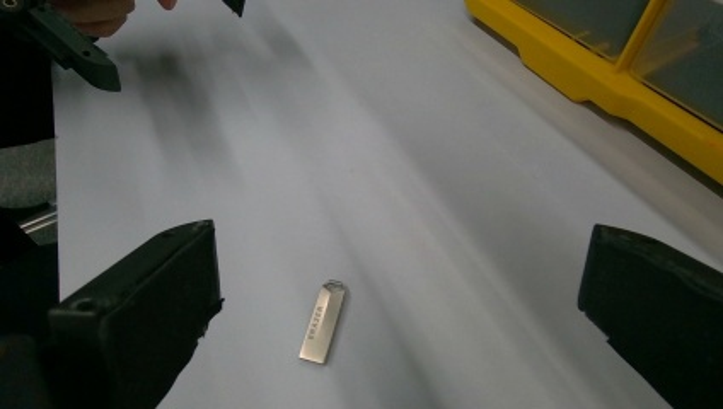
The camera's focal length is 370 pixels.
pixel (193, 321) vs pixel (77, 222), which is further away pixel (77, 222)
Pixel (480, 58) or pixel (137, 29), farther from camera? pixel (137, 29)
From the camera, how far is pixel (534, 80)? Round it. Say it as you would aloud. twenty-five centimetres
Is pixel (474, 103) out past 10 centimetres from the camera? yes
